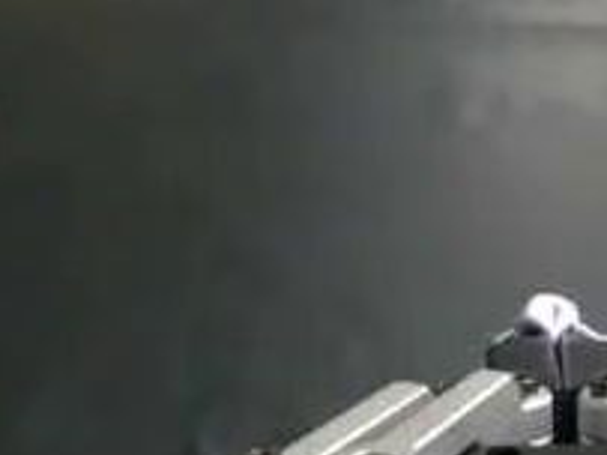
### Which of the surface at (x=85, y=324) and the surface at (x=195, y=13) is at the greater distance from the camera? Reply in plain English.
Of the two, the surface at (x=85, y=324) and the surface at (x=195, y=13), the farther is the surface at (x=195, y=13).

### The surface at (x=435, y=303) and the surface at (x=4, y=151): how much farther off is the second one? [cm] Reply in plain English.
The depth gap between the surface at (x=435, y=303) and the farther surface at (x=4, y=151) is 6.0 centimeters.

### Is the surface at (x=153, y=133) at less than 57 centimeters from the camera?
yep

